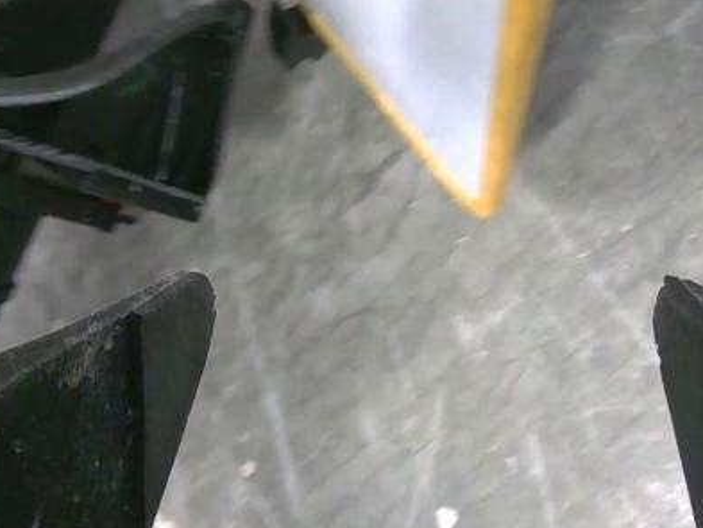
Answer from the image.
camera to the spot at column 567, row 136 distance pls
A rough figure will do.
26 cm
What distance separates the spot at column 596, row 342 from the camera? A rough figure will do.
27 cm
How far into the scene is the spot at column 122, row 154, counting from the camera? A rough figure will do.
28 cm
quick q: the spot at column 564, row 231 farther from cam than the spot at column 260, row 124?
no
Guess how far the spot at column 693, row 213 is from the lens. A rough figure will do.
24 cm
